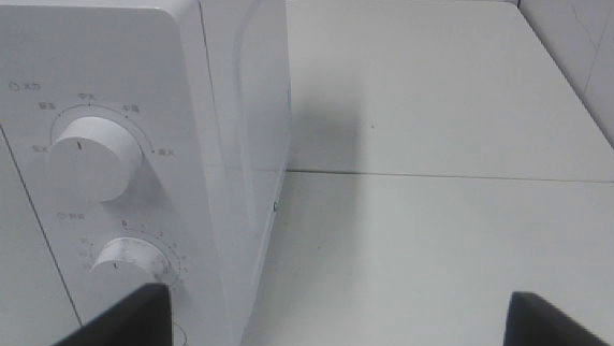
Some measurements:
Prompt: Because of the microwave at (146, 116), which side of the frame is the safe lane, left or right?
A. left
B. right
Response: B.

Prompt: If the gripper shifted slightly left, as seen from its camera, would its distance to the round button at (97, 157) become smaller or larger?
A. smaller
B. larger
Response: A.

